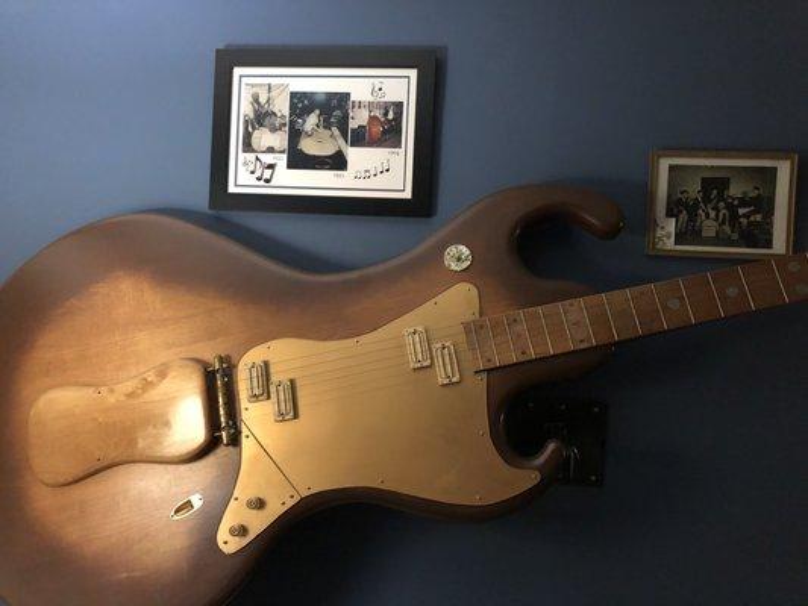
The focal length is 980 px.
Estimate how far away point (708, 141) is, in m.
1.400
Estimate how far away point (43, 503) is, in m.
1.359
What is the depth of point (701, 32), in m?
1.400
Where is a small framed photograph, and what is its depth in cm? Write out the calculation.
Pixel: (325, 129)
Edges: (216, 129), (431, 132)
Size in the image = √((431 − 216)² + (132 − 129)²) = 215 px
True size ≈ 32.2 cm
Depth = focal length × true size / size in the image = 980 × 32.2 / 215 = 146.8 cm
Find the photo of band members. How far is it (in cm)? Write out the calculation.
Pixel: (722, 205)
Edges: (667, 200), (773, 209)
Size in the image = √((773 − 667)² + (209 − 200)²) = 106 px
True size ≈ 15.1 cm
Depth = focal length × true size / size in the image = 980 × 15.1 / 106 = 139.6 cm
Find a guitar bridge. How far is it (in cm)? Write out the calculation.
Pixel: (223, 399)
Edges: (219, 355), (229, 444)
Size in the image = √((229 − 219)² + (444 − 355)²) = 90 px
True size ≈ 12.2 cm
Depth = focal length × true size / size in the image = 980 × 12.2 / 90 = 132.8 cm
